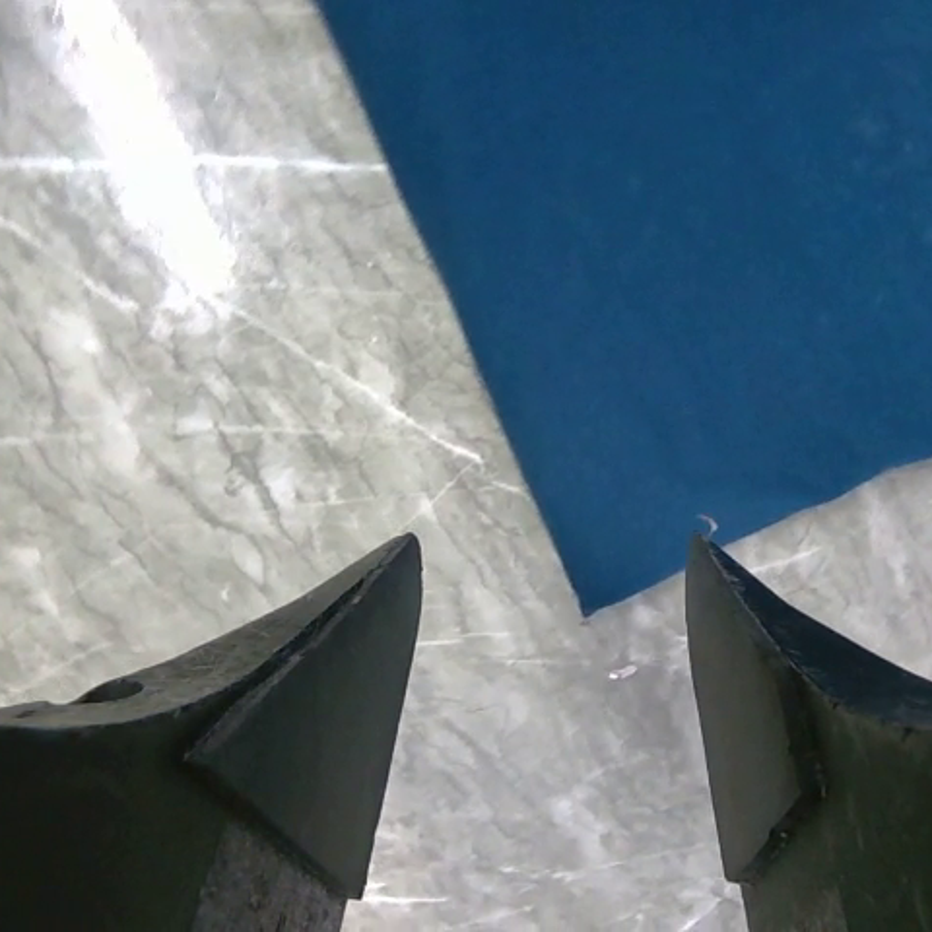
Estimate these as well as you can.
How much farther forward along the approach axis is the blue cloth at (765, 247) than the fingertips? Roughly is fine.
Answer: 11 centimetres
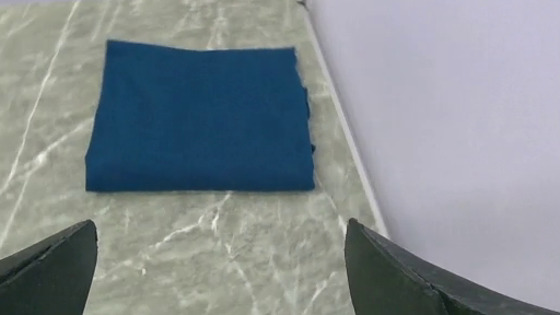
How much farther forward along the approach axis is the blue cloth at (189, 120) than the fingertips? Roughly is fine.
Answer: 30 centimetres
